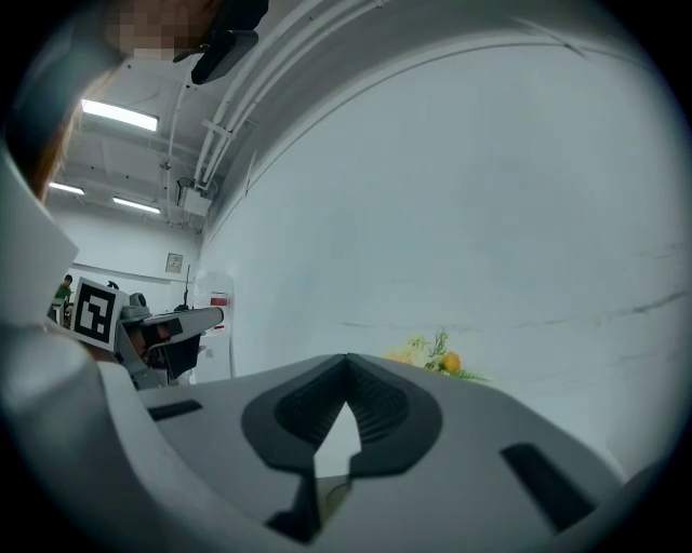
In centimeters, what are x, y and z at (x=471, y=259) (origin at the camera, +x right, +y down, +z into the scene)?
(16.6, -2.1, 18.8)

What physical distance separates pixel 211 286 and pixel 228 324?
0.874 ft

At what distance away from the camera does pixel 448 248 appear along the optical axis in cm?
20.8

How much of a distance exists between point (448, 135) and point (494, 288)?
26.4 cm

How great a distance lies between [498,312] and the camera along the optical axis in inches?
6.50

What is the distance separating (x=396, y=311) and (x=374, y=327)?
0.048m

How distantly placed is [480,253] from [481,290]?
4.9cm

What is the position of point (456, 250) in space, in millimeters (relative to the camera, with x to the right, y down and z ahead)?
(151, -35, 201)

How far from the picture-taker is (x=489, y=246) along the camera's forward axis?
175 mm

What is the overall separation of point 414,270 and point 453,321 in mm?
92

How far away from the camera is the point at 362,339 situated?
0.908 feet

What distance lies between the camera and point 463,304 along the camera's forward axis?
7.60 inches

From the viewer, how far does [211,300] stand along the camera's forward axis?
858 mm

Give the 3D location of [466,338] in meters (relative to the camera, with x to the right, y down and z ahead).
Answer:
(0.163, 0.087, 0.188)

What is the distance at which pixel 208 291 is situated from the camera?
843 mm

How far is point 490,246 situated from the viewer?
174mm

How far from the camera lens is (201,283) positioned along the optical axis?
823 mm
